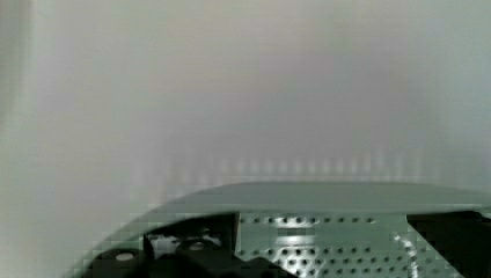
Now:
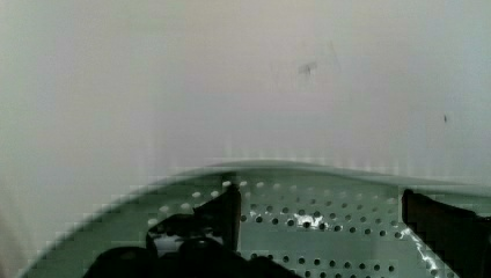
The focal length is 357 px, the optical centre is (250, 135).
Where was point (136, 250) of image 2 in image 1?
on the gripper
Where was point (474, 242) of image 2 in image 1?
on the gripper
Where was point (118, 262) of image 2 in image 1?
on the gripper
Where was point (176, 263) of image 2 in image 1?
on the gripper
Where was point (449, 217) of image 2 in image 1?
on the gripper
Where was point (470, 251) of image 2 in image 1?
on the gripper
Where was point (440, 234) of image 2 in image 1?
on the gripper
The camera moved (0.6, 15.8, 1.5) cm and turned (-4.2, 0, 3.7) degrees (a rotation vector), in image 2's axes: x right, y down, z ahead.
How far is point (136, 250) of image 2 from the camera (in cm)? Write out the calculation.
Match in image 1: it moves with the camera, so can't triangulate
Depth by eye ≈ 9.6 cm
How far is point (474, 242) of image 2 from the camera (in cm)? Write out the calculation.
Match in image 1: it moves with the camera, so can't triangulate
Depth by eye ≈ 11.9 cm
